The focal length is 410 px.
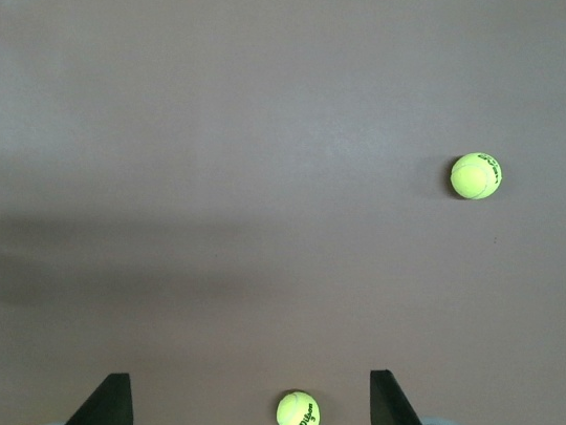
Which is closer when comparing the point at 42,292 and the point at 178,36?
the point at 178,36

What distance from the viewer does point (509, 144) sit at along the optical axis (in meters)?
0.612

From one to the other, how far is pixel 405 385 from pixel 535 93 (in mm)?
491

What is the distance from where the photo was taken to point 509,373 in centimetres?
65.1

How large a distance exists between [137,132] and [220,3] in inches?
8.68

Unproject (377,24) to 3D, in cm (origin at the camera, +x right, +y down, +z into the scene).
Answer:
(13.6, -26.9, 59.2)

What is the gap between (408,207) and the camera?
2.036 ft

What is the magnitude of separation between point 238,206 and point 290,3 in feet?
0.985

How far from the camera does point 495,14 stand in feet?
1.940

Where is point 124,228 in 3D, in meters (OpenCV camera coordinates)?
(-0.245, 0.025, 0.621)

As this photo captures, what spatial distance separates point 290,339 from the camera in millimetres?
642

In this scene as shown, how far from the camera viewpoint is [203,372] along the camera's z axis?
64.7 cm

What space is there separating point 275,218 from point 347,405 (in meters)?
0.332

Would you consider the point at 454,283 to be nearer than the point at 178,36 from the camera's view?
No

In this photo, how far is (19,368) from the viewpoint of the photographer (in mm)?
645

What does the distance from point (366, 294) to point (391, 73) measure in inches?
13.12

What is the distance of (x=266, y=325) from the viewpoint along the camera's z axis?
2.097ft

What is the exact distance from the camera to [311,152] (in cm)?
61.1

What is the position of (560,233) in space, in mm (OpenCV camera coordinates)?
(429, 33, 626)

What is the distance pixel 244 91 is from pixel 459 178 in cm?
33.4
